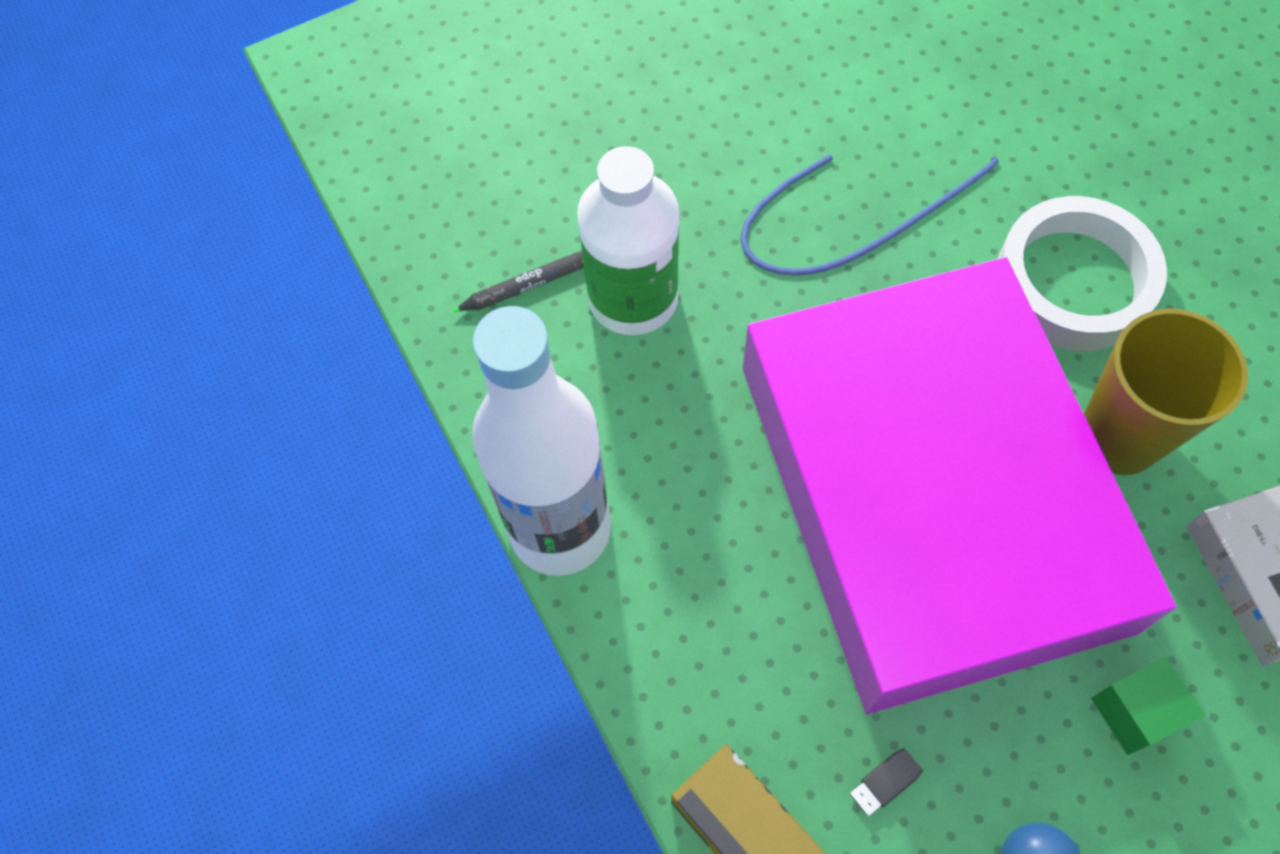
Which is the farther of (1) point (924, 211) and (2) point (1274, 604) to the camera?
(1) point (924, 211)

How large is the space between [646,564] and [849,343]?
0.172m

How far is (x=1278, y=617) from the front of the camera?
63.5cm

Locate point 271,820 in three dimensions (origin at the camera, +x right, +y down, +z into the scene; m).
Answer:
(-0.425, 0.454, 1.366)

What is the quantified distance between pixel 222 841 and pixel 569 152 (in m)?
0.964

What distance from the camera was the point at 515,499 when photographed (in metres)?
0.576

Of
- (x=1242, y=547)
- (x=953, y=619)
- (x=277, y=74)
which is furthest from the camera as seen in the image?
(x=277, y=74)

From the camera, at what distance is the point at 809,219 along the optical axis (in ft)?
2.556

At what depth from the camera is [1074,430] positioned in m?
0.650

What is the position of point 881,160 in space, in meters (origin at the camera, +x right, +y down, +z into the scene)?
(0.162, -0.179, 0.797)

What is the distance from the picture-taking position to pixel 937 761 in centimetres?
63.5

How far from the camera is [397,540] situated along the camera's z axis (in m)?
1.502

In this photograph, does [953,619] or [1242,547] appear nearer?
[953,619]

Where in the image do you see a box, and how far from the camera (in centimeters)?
[947,485], 63.8 centimeters

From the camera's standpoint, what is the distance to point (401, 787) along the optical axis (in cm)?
137.8

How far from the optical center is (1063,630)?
0.604m

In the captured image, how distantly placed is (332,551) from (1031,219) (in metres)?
1.026

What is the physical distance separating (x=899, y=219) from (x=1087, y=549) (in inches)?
10.30
